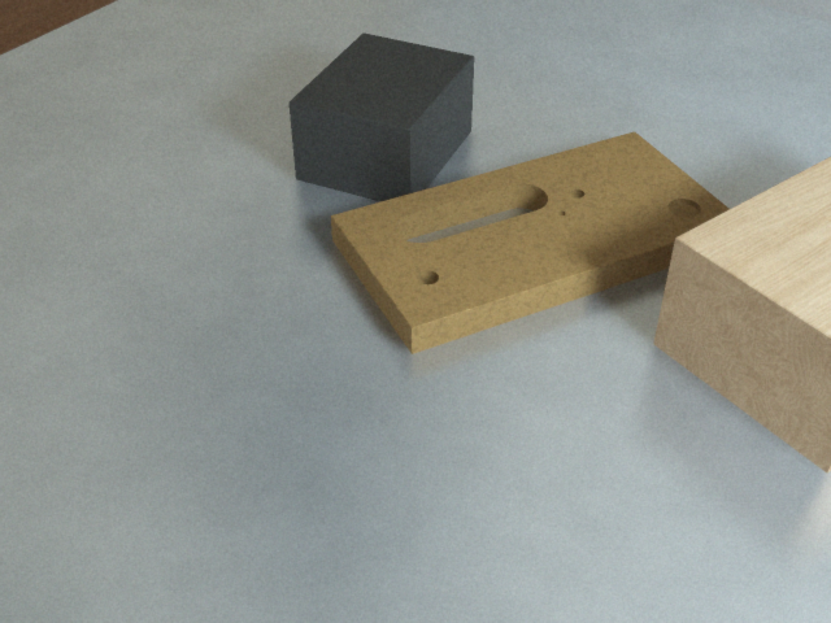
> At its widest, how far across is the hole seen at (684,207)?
about 0.7 inches
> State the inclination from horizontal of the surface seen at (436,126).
about 90°
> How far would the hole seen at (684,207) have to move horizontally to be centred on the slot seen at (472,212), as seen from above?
about 4.8 inches
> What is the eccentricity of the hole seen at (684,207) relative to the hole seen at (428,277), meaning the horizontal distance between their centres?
about 6.4 inches
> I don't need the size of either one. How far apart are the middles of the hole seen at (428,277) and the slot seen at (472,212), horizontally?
about 2.5 inches
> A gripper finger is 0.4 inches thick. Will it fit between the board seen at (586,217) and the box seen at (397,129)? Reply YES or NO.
NO
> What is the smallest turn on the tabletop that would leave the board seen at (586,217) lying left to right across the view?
about 26°
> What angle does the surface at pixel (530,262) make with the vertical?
about 90°
